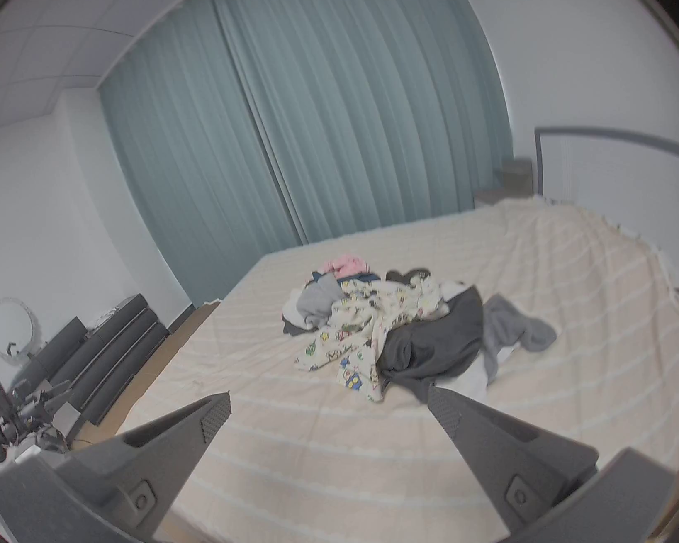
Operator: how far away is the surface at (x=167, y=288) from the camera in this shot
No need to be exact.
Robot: 75in
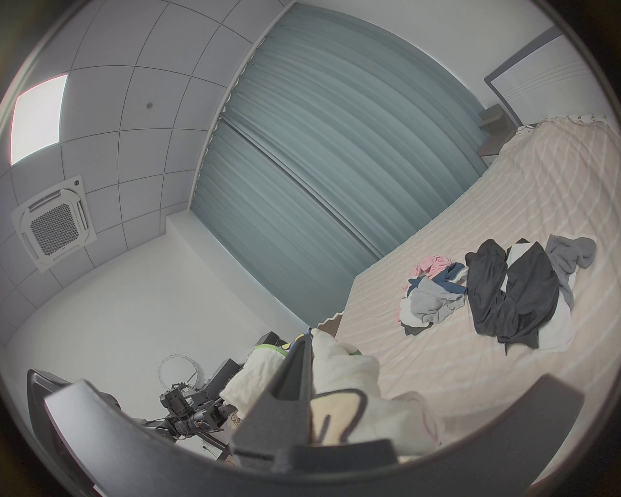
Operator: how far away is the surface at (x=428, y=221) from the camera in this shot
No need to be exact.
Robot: 52in
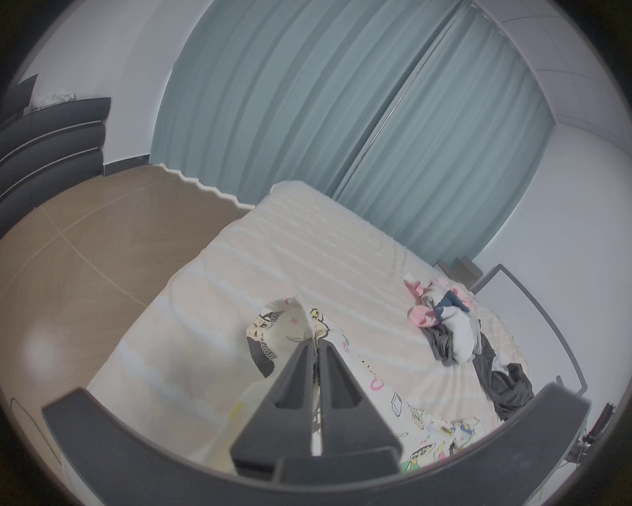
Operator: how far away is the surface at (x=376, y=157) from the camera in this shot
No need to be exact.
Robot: 42in
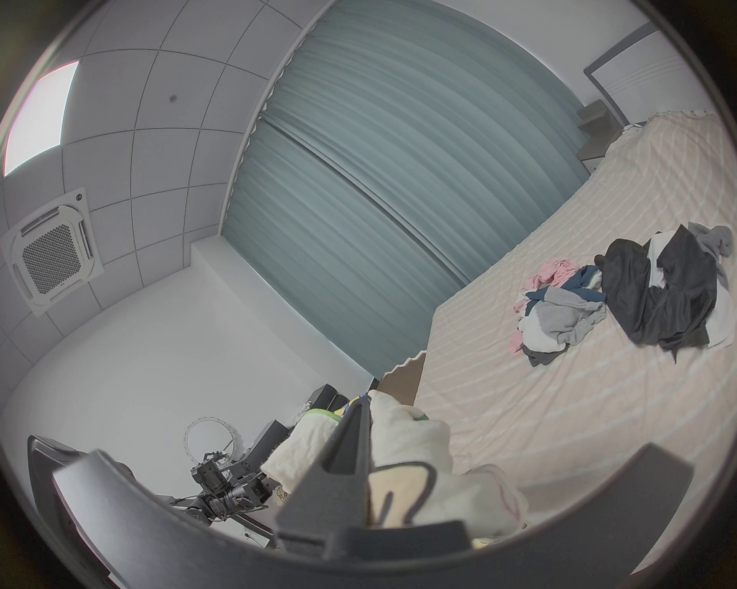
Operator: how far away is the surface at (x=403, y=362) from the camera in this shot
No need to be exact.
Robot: 85in
